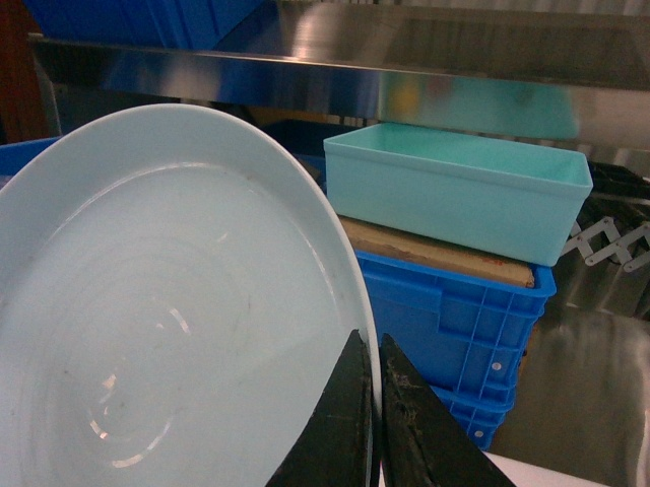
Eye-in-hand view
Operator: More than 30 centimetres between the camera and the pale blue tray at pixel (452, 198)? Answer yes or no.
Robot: Yes.
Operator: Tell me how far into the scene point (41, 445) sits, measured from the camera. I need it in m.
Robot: 0.132 metres.
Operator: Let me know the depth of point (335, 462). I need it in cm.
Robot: 6.2 centimetres.
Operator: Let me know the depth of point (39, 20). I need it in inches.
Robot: 29.7 inches.
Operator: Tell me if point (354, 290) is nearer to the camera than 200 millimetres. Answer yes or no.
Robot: Yes.
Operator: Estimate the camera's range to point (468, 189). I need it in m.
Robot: 0.473 metres.
